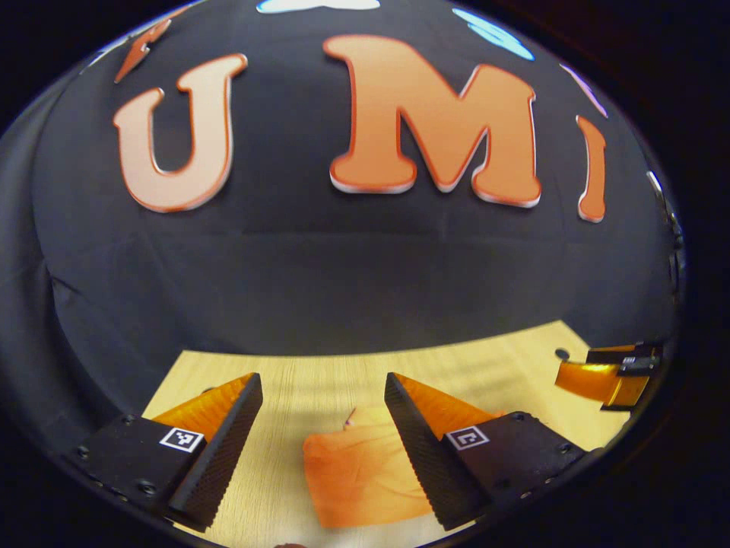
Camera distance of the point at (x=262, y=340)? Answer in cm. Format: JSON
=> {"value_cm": 42.5}
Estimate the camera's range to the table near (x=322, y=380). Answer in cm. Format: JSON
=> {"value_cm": 44.8}
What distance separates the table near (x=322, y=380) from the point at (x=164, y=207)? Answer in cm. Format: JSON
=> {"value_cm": 46.9}
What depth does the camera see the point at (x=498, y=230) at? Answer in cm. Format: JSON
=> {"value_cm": 38.3}
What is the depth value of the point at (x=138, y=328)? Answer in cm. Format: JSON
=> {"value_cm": 35.0}
